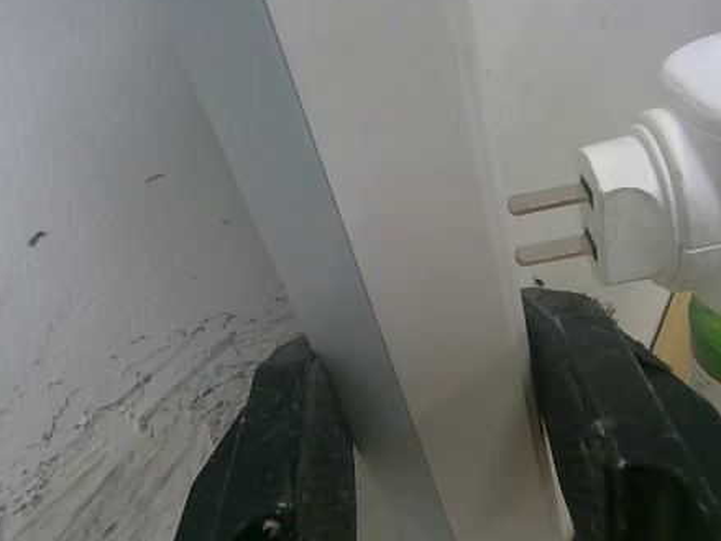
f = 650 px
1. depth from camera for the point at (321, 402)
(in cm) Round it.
8 cm
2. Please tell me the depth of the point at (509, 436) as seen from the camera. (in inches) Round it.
4 in
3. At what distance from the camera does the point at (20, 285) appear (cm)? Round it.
13 cm
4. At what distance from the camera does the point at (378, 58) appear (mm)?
70 mm
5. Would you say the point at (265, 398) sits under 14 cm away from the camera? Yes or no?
Yes
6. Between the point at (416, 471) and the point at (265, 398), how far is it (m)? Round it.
0.03 m
